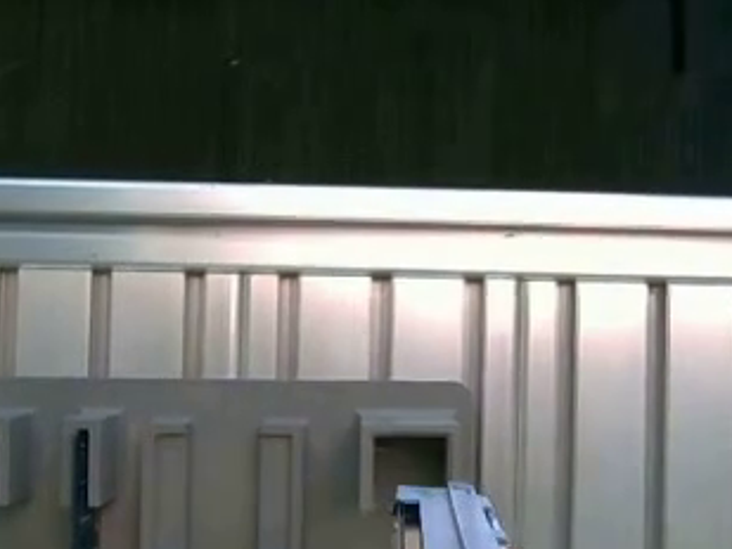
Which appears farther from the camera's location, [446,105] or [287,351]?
[446,105]

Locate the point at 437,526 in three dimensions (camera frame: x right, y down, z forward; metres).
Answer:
(0.017, 0.058, 0.215)

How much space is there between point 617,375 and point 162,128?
93.0 cm

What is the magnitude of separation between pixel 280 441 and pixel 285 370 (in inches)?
1.28

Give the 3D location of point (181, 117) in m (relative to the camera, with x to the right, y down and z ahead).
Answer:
(-0.236, -0.201, 1.224)

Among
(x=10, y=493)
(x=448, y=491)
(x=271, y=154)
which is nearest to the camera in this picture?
(x=448, y=491)

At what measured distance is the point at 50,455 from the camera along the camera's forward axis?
38.6 cm

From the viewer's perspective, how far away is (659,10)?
1.231 m

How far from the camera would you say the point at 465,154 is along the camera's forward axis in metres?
1.217

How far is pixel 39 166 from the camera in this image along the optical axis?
122.2 cm

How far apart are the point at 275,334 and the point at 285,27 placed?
90.1cm

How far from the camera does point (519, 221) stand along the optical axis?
1.323 ft

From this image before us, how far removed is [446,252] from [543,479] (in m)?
0.106

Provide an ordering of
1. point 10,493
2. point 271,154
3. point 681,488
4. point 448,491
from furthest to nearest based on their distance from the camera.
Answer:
point 271,154 > point 681,488 > point 10,493 > point 448,491

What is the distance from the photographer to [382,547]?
385 mm

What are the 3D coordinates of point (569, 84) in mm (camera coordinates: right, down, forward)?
(266, -248, 1224)

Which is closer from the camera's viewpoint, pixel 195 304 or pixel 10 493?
pixel 10 493

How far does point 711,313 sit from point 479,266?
0.103 m

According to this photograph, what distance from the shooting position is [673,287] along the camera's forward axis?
40.2 cm

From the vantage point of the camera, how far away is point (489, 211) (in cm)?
40.3

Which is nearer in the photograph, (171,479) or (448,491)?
(448,491)

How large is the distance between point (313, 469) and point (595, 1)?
1.006 m

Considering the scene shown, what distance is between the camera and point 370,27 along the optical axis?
1229mm
